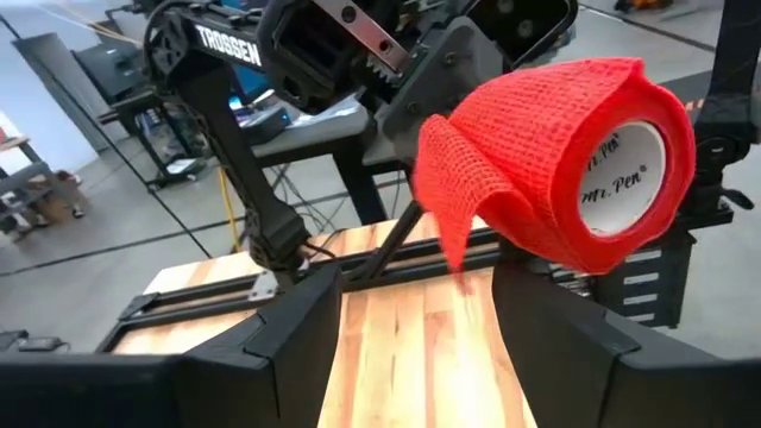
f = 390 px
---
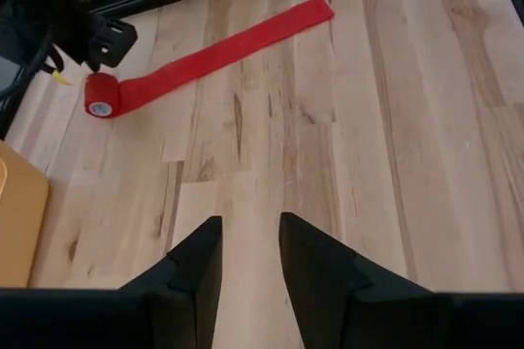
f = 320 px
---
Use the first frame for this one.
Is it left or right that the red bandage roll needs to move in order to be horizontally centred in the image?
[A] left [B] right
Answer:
[A]
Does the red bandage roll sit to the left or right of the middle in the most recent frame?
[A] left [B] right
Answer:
[A]
